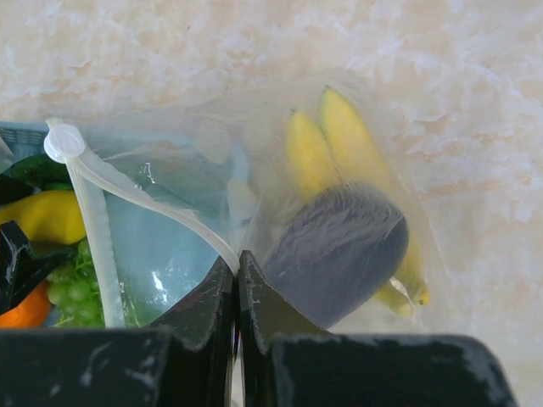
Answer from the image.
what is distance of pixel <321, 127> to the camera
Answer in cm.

32.7cm

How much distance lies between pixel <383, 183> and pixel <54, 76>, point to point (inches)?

14.0in

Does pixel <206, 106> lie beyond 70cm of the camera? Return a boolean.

false

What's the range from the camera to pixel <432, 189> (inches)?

12.6in

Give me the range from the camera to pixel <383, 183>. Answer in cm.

31.5cm

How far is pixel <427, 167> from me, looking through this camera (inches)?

12.7in

